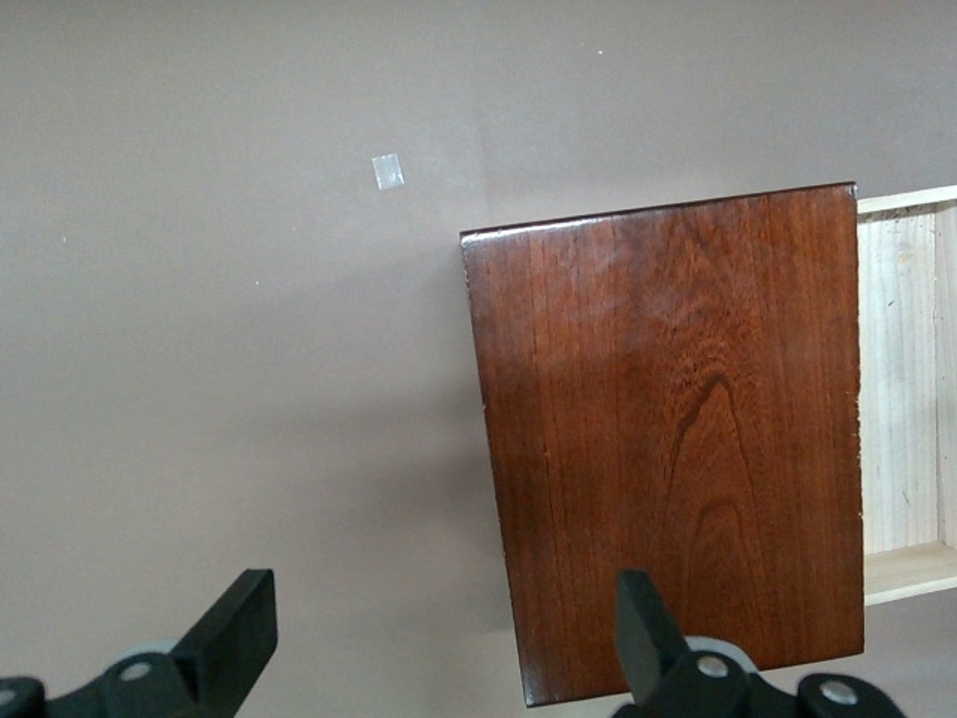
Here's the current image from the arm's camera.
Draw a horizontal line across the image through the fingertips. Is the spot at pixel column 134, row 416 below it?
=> Nope.
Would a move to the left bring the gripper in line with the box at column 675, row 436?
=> Nope
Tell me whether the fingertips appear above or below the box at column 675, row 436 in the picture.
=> The fingertips appear below the box at column 675, row 436 in the picture.
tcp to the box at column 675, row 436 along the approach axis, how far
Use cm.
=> 22.5cm along the approach axis.
